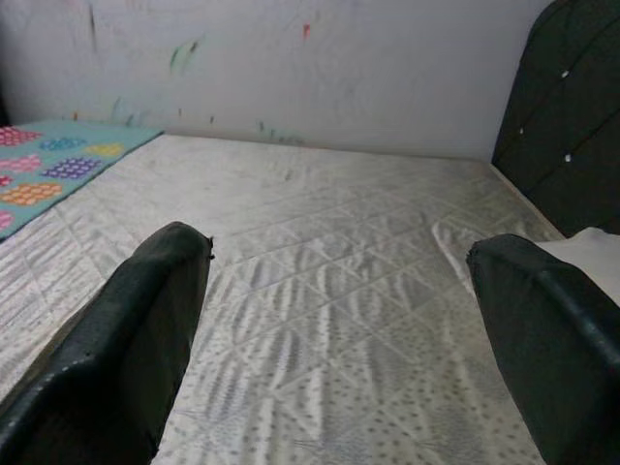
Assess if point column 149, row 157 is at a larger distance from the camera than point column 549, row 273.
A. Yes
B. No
A

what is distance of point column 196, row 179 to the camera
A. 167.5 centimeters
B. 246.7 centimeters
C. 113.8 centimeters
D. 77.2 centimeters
C

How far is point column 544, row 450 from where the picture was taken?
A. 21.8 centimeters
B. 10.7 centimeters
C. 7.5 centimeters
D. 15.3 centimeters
C

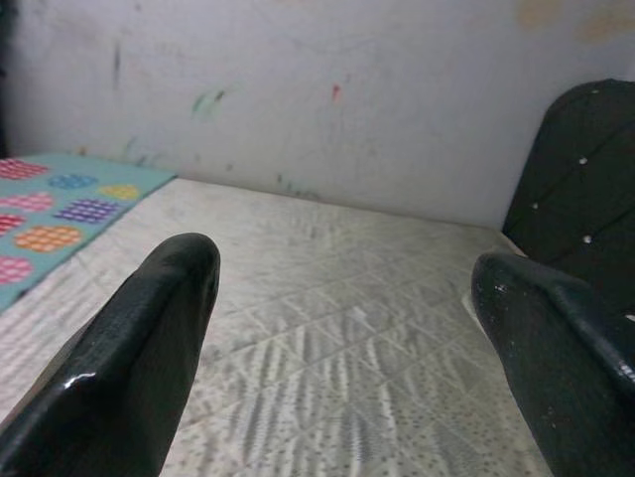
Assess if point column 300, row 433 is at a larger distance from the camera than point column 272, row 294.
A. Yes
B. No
B

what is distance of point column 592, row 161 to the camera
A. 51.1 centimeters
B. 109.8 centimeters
B

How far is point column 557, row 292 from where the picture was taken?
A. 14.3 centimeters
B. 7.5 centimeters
B

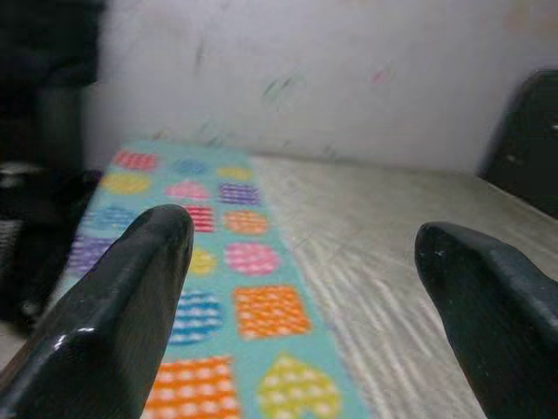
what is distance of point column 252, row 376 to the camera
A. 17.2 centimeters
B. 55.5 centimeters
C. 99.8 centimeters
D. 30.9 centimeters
B

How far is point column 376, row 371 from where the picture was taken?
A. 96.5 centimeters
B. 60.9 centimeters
B

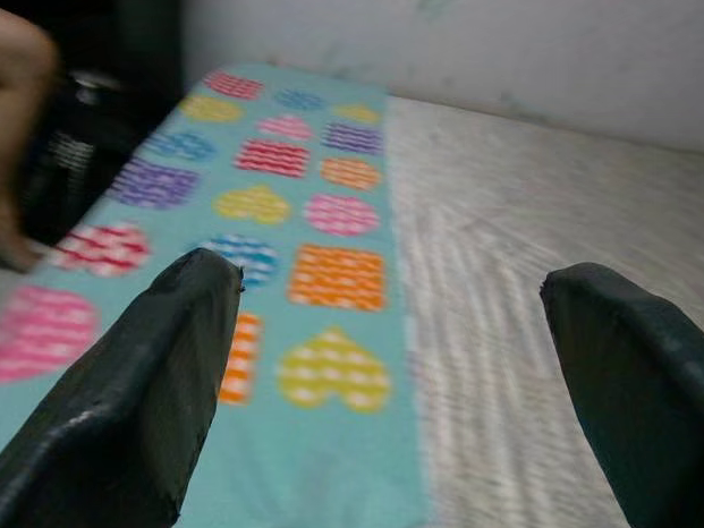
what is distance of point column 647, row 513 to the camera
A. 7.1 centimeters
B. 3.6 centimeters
A

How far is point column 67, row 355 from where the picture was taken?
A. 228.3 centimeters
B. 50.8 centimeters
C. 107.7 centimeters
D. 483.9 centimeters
B

